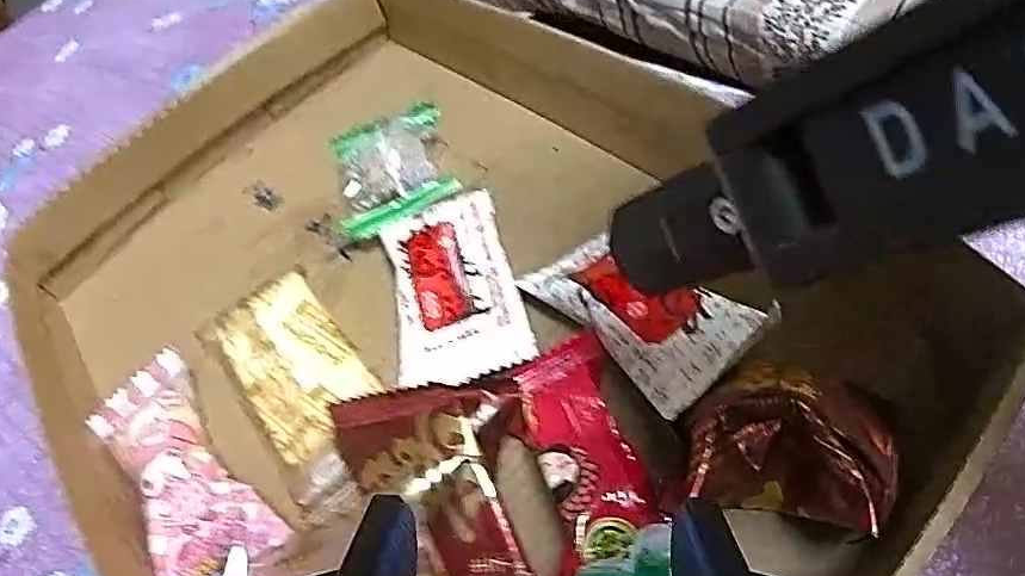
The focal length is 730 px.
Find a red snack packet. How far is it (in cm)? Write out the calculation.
Position in the image: (596, 477)
Endpoints: (546, 480), (642, 462)
Span in pixels = sqrt((642 - 546)**2 + (480 - 462)**2) = 98 px
True span ~ 2.2 cm
Depth = focal length * true span / span in pixels = 730 * 2.2 / 98 = 16.4 cm
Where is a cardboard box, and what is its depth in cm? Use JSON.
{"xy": [217, 197], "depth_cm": 28.2}
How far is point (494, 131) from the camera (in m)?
0.270
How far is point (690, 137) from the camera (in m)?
0.219
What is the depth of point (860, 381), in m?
0.183
